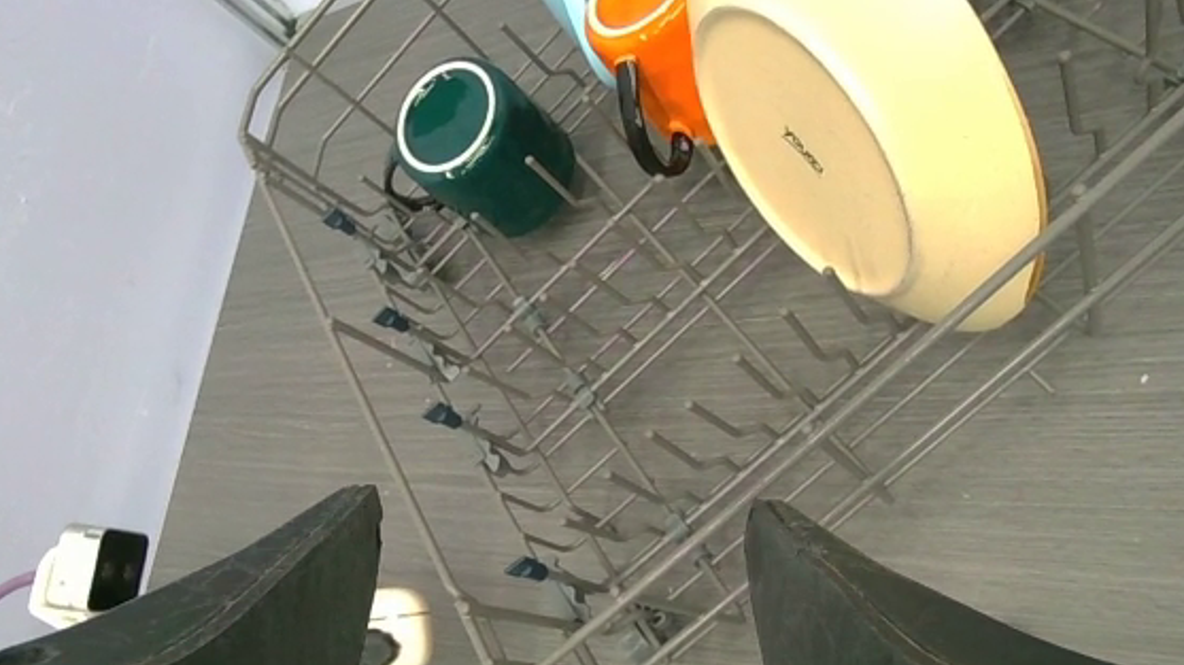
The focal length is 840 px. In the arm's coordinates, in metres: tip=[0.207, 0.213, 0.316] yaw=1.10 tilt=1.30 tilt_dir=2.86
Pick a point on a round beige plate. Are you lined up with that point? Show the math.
Round beige plate: pixel (857, 94)
Spot straight below the gripper: (929, 661)
Gap right in the picture ≈ 0.042 m, ignoring height (the point only appears left of the landing spot because of the viewpoint)
Gap up in the picture ≈ 0.160 m
Picture right, in the arm's axes = (cos(yaw), sin(yaw)) = (cos(1.10), sin(1.10)) = (0.454, 0.891)
Picture up, in the arm's axes = (-sin(yaw), cos(yaw)) = (-0.891, 0.454)
Move = gap right * picture right + gap up * picture up = 0.042 * (0.454, 0.891) + 0.160 * (-0.891, 0.454) = (-0.123, 0.110) m
Target = tip + move = (0.207, 0.213) + (-0.123, 0.110) = (0.084, 0.323) m
Distance to move = sqrt((-0.123)^2 + 0.110^2) = 0.165 m
Lined up (within 0.02 m)? 0.165 >= 0.02, so no
